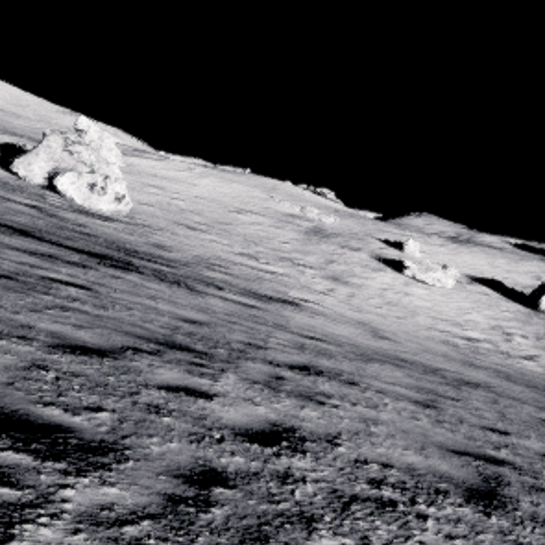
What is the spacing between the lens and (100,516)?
111 inches

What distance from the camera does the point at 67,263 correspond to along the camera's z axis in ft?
39.4

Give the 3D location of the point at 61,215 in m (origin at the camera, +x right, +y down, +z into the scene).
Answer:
(-7.35, -1.92, 20.81)

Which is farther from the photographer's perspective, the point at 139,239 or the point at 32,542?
the point at 139,239

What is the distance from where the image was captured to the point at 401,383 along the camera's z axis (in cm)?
1106

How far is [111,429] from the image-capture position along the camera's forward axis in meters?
4.03

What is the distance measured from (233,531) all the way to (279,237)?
33.7m

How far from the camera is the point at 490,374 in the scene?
20015 mm

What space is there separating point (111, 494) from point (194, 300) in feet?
32.8

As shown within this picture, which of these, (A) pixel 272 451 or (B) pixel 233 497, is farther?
(A) pixel 272 451

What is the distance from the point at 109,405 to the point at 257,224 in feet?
110

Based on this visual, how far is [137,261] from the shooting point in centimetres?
1675

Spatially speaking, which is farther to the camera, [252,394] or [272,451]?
[252,394]

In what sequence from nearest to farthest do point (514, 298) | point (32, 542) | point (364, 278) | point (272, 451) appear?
1. point (32, 542)
2. point (272, 451)
3. point (364, 278)
4. point (514, 298)

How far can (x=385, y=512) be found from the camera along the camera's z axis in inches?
165

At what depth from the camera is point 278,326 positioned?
531 inches

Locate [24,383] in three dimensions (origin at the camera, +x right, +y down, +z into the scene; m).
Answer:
(-1.85, 0.84, 4.38)

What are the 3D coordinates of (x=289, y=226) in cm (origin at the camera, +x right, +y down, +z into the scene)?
(113, -300, 4064)

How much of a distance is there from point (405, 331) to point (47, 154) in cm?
1754

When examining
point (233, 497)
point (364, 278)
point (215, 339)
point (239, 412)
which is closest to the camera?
point (233, 497)

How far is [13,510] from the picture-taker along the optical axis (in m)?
2.62

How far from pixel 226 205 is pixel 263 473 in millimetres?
36356

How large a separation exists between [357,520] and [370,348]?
1180 cm
